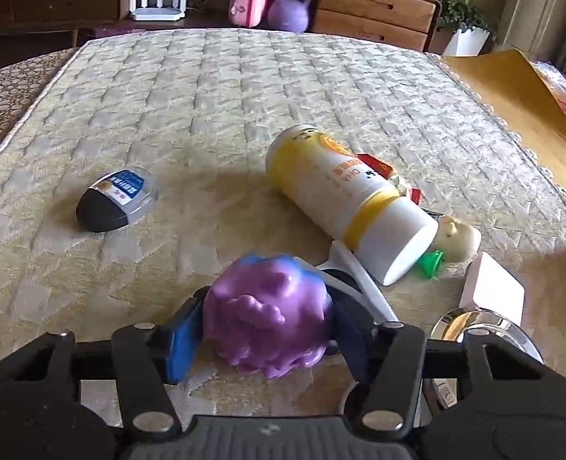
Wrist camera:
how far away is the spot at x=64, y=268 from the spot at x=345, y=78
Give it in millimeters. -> The spot at x=345, y=78 and the spot at x=64, y=268 are 364 mm apart.
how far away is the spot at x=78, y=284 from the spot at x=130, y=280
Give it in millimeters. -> The spot at x=130, y=280 and the spot at x=78, y=284 are 28 mm apart.
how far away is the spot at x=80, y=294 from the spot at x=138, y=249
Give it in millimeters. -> The spot at x=138, y=249 and the spot at x=80, y=294 are 43 mm apart.
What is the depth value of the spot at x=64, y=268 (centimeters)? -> The distance between the lens and the spot at x=64, y=268 is 18.5 cm.
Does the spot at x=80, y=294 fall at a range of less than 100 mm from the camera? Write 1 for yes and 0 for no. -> 0
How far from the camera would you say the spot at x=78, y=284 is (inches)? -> The camera is separated from the spot at x=78, y=284 by 7.1 in.
